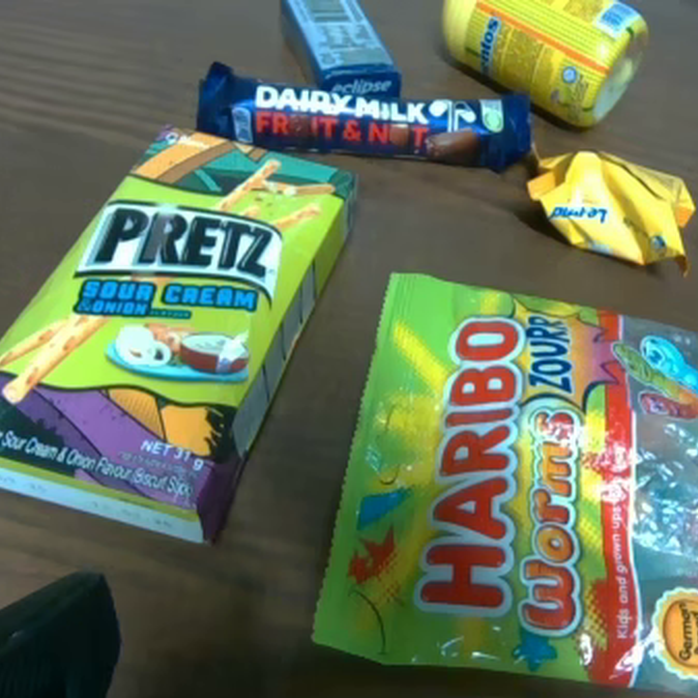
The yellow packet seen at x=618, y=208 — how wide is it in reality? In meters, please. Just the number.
0.039
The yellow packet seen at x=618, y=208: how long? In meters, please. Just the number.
0.065
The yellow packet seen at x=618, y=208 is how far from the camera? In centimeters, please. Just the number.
27.6
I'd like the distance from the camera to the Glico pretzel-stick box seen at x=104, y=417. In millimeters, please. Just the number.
185
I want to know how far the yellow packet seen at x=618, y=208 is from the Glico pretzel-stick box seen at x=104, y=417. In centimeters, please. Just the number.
20.8
